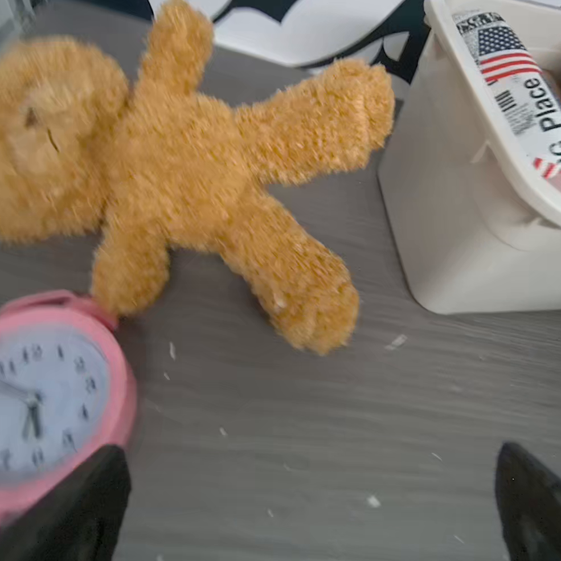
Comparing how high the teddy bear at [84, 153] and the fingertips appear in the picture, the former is higher.
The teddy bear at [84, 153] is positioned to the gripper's left.
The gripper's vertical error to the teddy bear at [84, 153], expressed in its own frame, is 3.1 cm up.
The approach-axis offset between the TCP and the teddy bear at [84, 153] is 18.6 cm.
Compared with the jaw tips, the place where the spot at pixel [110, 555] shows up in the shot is lower.
